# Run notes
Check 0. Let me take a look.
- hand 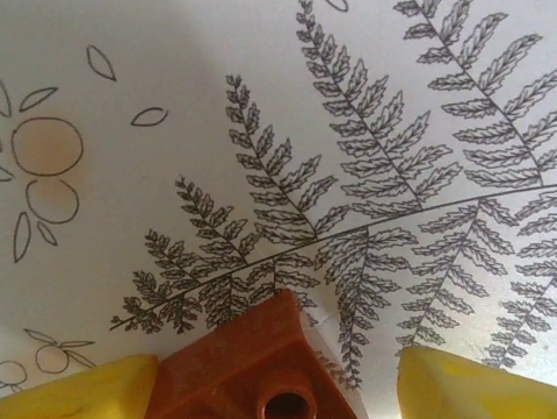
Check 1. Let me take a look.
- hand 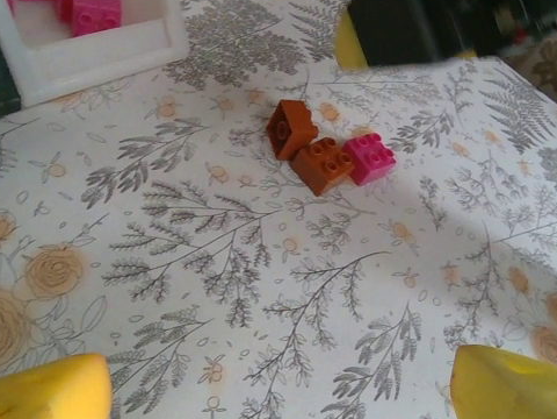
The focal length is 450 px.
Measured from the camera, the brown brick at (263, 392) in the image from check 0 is 0.077 meters away.
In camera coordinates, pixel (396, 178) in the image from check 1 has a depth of 0.369 meters.
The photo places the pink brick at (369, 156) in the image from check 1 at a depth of 0.334 meters.
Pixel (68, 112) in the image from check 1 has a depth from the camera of 0.289 meters.
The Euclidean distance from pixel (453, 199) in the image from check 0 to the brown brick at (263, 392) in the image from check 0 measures 0.051 meters.
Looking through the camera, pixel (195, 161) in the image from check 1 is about 0.305 meters away.
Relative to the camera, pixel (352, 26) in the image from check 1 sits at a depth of 0.231 meters.
